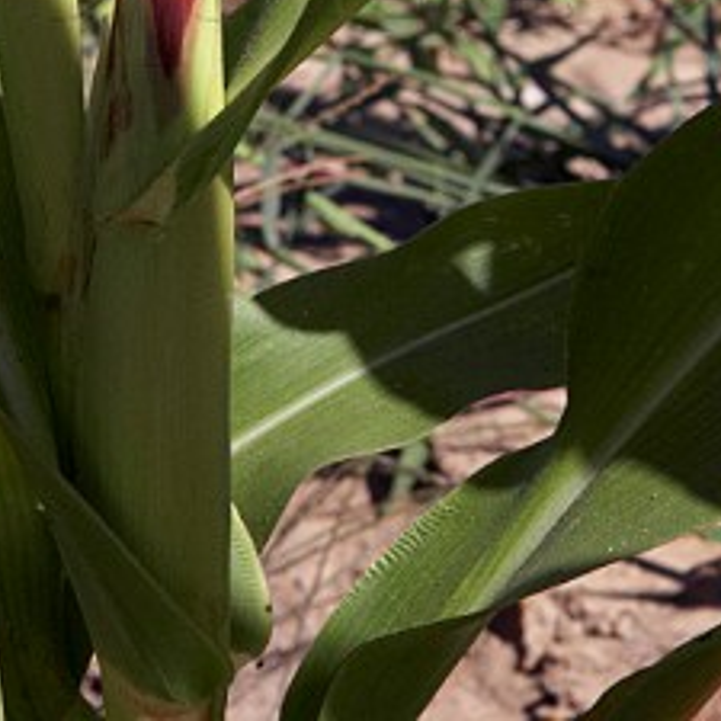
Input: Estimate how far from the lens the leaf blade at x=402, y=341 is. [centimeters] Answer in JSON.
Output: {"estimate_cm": 111.8}
